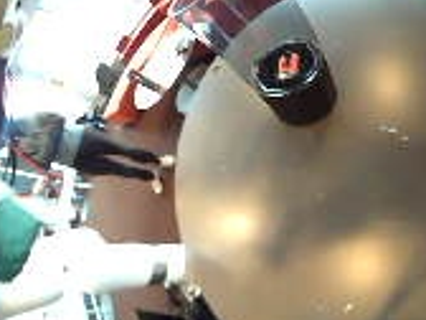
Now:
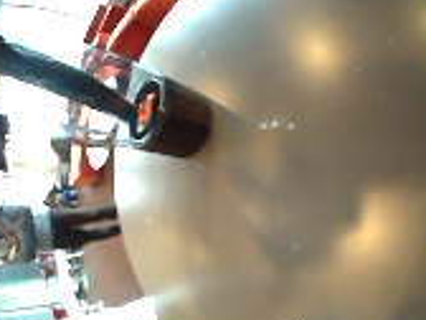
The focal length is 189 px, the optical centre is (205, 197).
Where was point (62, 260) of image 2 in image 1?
[69, 184]
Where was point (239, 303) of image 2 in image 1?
[303, 274]
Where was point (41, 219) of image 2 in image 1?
[70, 135]
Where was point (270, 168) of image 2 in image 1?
[378, 164]
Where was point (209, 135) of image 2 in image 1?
[329, 114]
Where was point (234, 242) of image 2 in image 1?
[322, 216]
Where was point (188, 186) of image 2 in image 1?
[288, 151]
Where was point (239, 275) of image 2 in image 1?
[315, 247]
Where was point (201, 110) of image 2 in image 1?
[332, 90]
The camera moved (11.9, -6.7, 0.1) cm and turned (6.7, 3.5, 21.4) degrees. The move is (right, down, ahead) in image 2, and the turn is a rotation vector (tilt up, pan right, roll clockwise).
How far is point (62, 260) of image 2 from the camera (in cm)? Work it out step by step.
Match in image 1: (69, 184)
Lens distortion: too large to triangulate
Depth: about 394.4 cm
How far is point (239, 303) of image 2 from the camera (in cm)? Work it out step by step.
Match in image 1: (303, 274)
Lens distortion: too large to triangulate
Depth: about 24.8 cm
